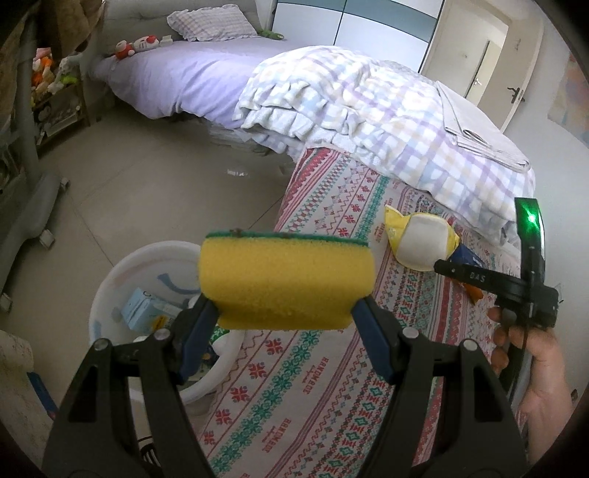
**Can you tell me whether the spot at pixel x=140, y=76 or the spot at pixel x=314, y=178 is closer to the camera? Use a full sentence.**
Looking at the spot at pixel x=140, y=76 and the spot at pixel x=314, y=178, what sits nearer the lens is the spot at pixel x=314, y=178.

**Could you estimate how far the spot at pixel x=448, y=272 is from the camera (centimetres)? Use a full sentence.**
Measured from the camera, the spot at pixel x=448, y=272 is 21.5 cm away.

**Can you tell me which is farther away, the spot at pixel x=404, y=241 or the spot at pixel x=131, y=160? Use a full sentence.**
Of the two, the spot at pixel x=404, y=241 and the spot at pixel x=131, y=160, the farther is the spot at pixel x=131, y=160.

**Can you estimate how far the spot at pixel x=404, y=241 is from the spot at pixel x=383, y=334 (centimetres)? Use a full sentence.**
The distance separating the spot at pixel x=383, y=334 and the spot at pixel x=404, y=241 is roughly 21.8 cm.

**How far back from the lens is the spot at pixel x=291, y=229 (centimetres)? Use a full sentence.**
Measured from the camera, the spot at pixel x=291, y=229 is 27.6 cm away.

